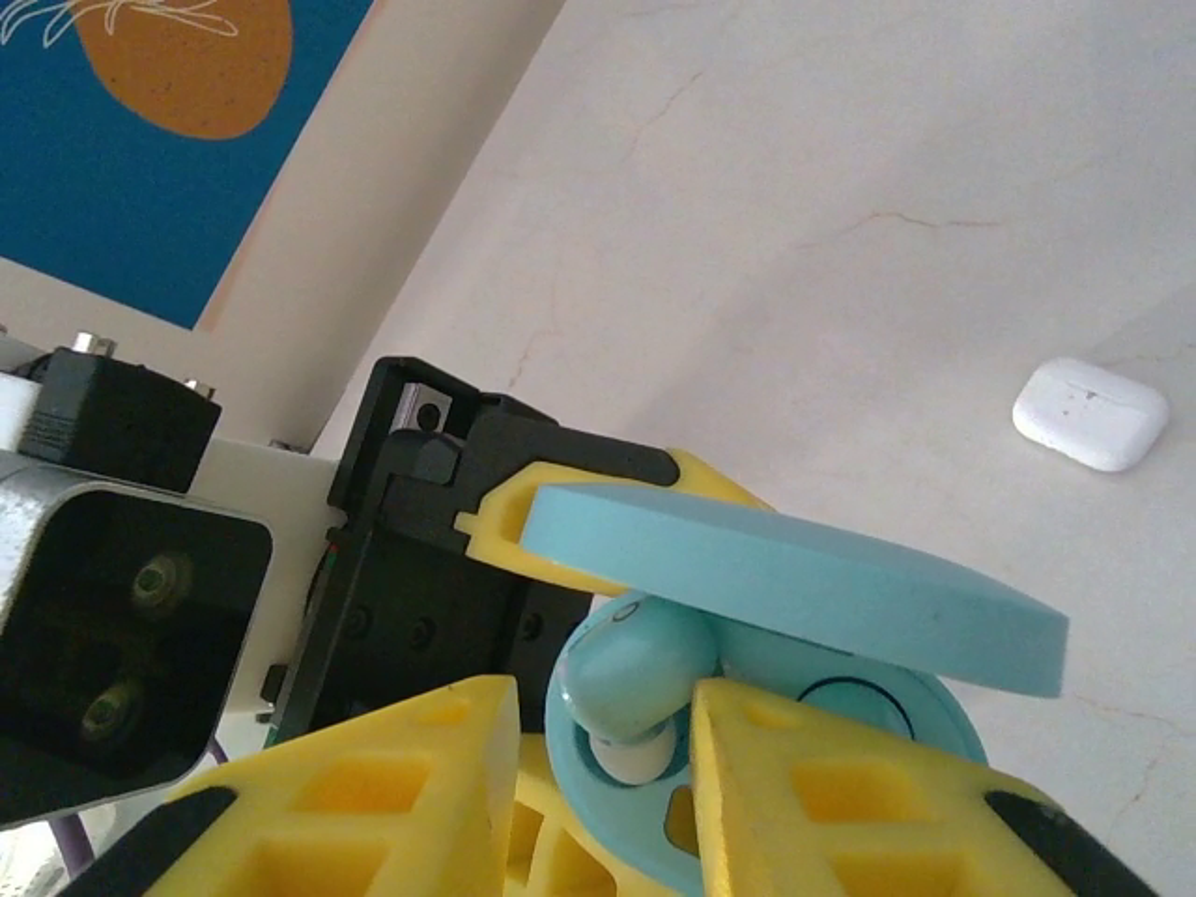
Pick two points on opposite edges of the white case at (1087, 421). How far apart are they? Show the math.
Actual size ~ 4.4 cm
Opposite edges: (1071, 457), (1109, 372)
Size in the image = sqrt((1109 - 1071)**2 + (457 - 372)**2) = 93 px
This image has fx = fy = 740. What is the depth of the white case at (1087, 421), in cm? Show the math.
Distance = focal length * actual size / size in the image = 740 * 4.4 / 93 = 35.0 cm
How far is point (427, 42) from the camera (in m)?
0.681
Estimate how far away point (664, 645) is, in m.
0.094
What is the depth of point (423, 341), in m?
0.676
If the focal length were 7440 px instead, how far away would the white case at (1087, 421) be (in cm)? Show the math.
Distance = focal length * actual size / size in the image = 7440 * 4.4 / 93 = 352.0 cm
